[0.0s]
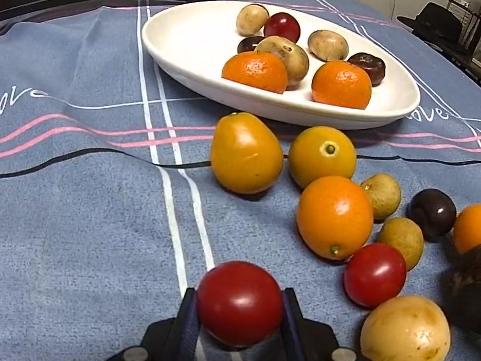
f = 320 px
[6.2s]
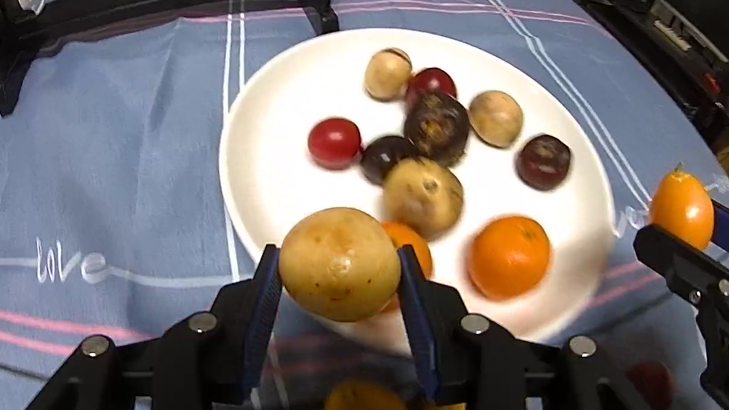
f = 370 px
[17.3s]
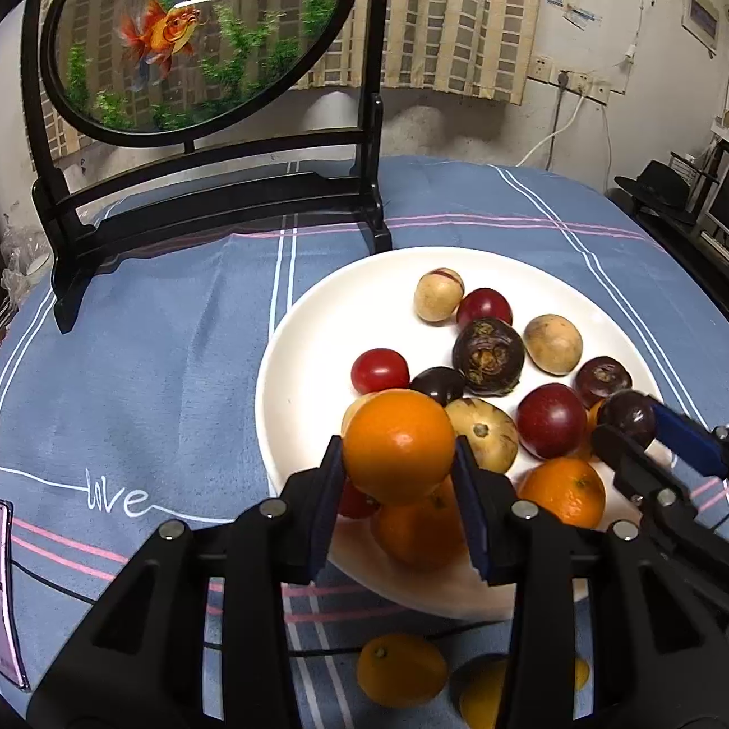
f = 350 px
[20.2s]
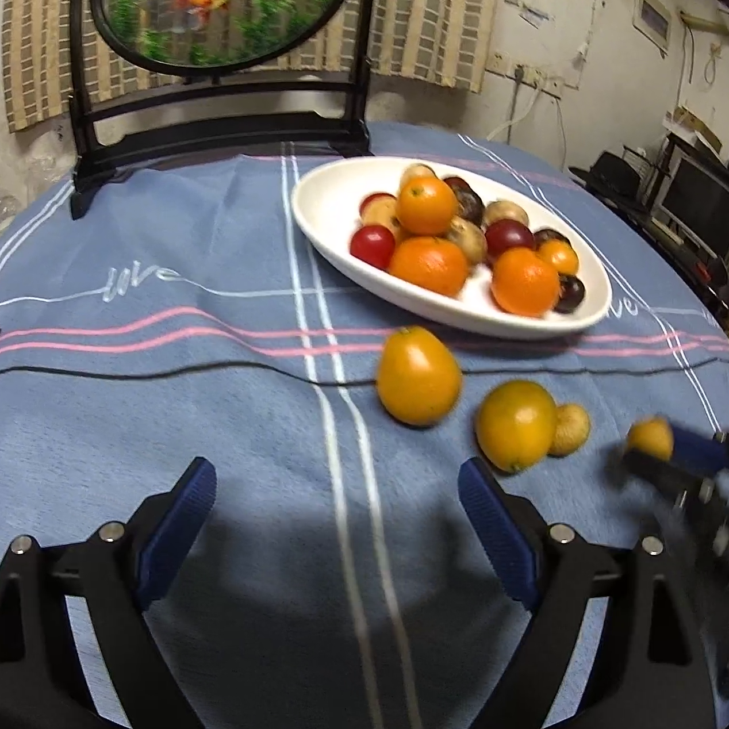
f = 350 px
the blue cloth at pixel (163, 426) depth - 144 millimeters.
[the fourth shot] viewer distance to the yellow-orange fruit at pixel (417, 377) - 138 millimeters.
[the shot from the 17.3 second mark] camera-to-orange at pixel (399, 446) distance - 97 millimeters.
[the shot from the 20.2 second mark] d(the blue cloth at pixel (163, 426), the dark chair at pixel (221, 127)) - 369 millimeters.
